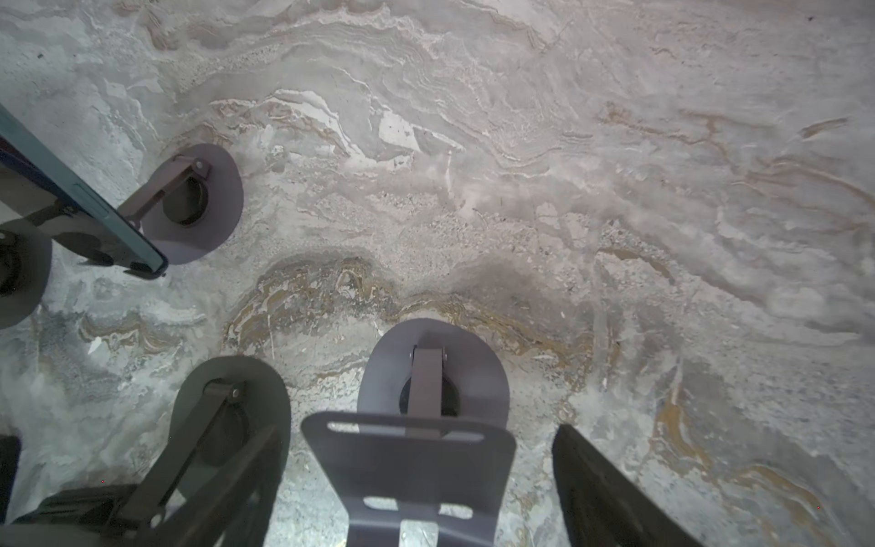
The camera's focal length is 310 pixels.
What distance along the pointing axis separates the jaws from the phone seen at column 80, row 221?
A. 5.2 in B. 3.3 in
B.
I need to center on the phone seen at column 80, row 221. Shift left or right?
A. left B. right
A.
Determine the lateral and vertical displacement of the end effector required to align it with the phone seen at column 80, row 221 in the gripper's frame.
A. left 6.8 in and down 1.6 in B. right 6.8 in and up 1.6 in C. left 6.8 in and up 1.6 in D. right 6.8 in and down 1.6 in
C.
